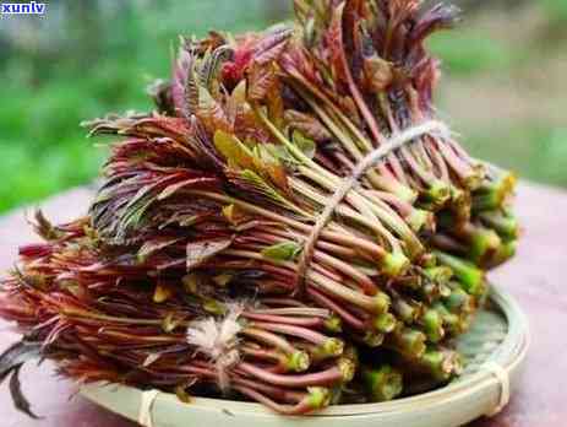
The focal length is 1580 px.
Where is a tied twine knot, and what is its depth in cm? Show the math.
Pixel: (218, 341)
Opposite edges: (217, 319), (222, 390)
Span in pixels = sqrt((222 - 217)^2 + (390 - 319)^2) = 71 px
Real span: about 3.8 cm
Distance from the camera = focal length * real span / span in pixels = 1580 * 3.8 / 71 = 84.6 cm
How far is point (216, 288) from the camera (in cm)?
85.9
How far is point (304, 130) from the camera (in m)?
0.921
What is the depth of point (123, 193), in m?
0.850
